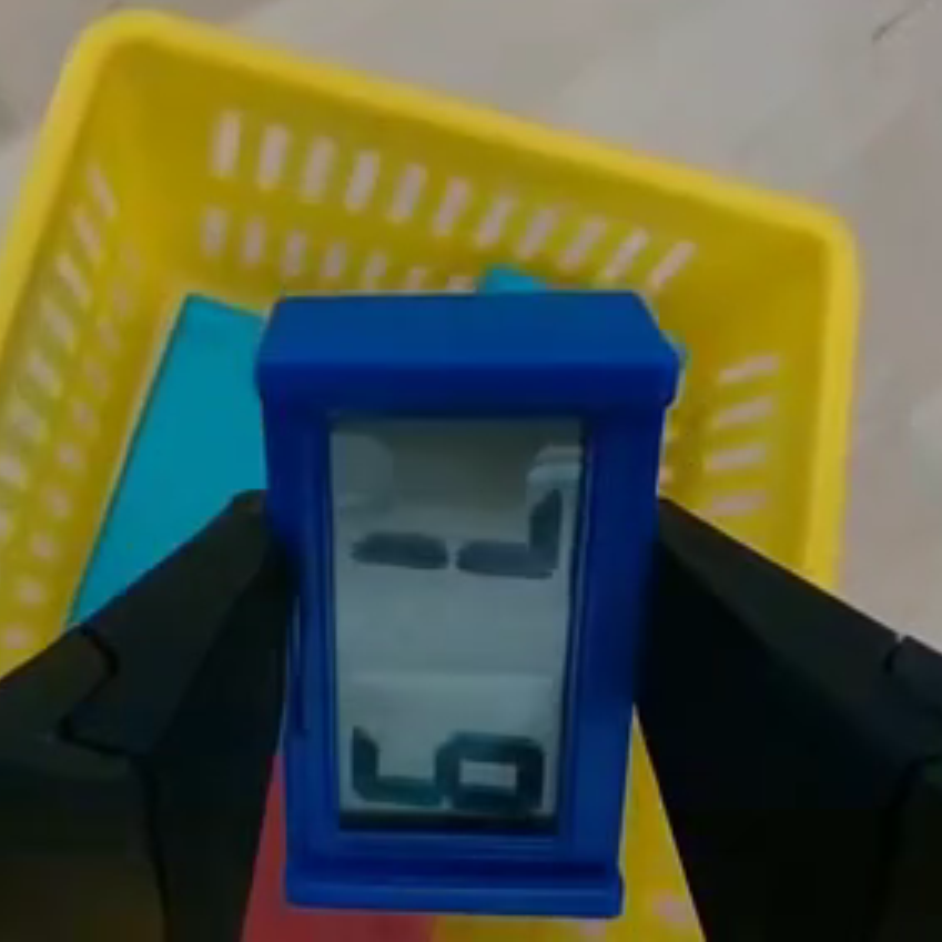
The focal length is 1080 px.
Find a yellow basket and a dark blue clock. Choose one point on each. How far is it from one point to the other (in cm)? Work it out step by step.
Yellow basket: at (247, 178), depth ≈ 16.3 cm
Dark blue clock: at (461, 407), depth ≈ 8.9 cm
Offset in the image plane ≈ 3.9 cm
Depth offset = 16.3 − 8.9 = 7.4 cm
Straight-line distance = √(offset in the image plane² + depth offset²) = √(3.9² + 7.4²) = 8.4 cm
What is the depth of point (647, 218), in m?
0.154
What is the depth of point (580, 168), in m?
0.147
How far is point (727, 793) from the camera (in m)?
0.078
